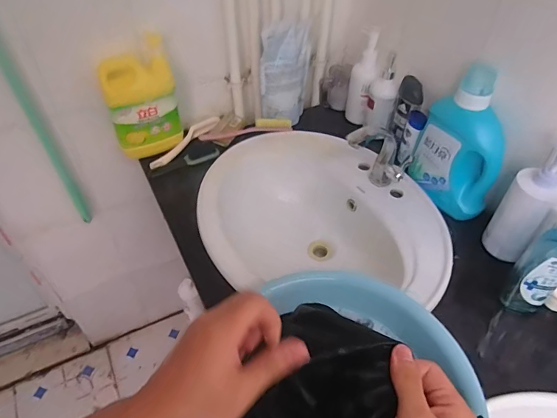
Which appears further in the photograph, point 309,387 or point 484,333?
point 484,333

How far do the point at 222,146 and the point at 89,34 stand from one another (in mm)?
347

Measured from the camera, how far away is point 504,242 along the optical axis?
2.402 feet

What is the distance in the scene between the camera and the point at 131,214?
3.689 ft

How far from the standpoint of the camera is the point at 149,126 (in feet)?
2.894

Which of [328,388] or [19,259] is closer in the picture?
[328,388]

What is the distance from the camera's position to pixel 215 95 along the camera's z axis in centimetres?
97.7

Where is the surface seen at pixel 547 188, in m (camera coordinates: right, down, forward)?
(0.428, -0.032, 0.652)

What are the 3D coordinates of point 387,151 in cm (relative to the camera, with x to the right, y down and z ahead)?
(22.1, -11.8, 83.4)

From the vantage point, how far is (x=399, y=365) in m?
0.305

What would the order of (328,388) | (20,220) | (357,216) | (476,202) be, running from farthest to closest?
(20,220) → (357,216) → (476,202) → (328,388)

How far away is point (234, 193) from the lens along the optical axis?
0.884 metres

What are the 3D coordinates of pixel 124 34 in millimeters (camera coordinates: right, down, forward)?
(-316, -360, 844)

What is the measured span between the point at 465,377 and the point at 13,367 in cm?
141.6

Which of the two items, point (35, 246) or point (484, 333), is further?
point (35, 246)

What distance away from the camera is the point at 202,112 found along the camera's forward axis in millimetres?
996

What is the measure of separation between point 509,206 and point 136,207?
34.82 inches

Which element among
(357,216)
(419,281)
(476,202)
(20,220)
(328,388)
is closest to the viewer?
(328,388)

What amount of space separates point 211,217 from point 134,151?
0.254 meters

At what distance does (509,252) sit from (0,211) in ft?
3.893

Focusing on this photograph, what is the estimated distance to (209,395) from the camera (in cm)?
28.2

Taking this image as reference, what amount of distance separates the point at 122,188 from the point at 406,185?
2.319 feet

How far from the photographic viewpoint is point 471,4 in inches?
29.35
